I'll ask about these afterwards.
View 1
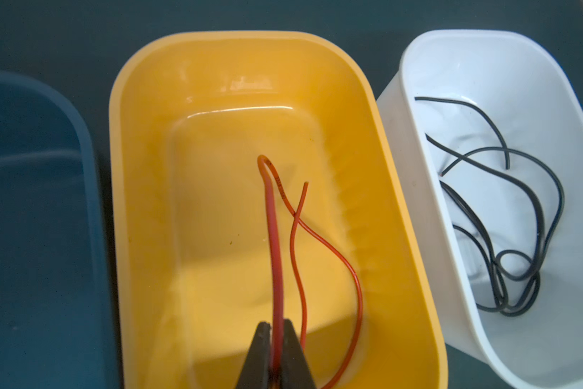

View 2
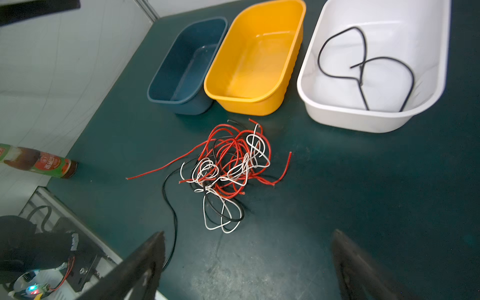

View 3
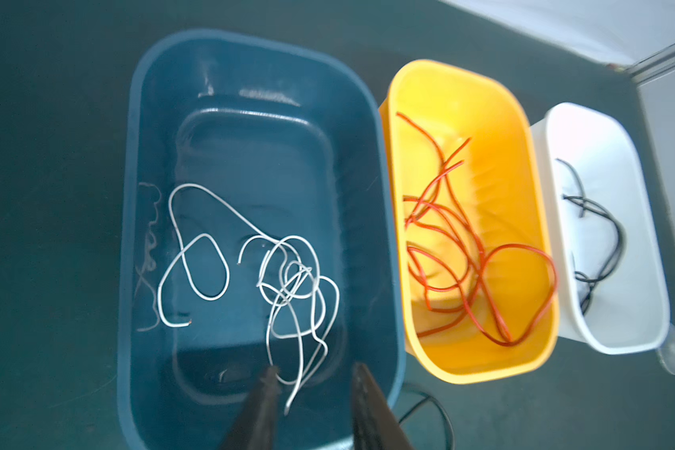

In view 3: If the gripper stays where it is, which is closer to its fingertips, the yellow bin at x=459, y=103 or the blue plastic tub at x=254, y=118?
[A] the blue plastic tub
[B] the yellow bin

A

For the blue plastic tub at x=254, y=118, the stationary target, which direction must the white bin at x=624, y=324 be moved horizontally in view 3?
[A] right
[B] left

B

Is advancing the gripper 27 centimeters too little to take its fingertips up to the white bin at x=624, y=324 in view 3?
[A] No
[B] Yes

A

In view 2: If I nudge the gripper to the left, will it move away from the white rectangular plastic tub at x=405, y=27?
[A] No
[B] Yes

B

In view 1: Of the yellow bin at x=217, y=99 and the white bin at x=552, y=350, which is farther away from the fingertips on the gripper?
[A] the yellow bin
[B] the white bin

B

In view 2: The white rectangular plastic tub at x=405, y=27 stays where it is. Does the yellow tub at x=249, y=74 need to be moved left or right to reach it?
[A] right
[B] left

A

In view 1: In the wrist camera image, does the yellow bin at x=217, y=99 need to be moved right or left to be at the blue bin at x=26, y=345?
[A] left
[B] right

A

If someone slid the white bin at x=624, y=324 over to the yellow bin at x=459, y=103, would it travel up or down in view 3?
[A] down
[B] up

B

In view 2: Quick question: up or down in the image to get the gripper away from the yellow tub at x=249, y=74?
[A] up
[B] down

B

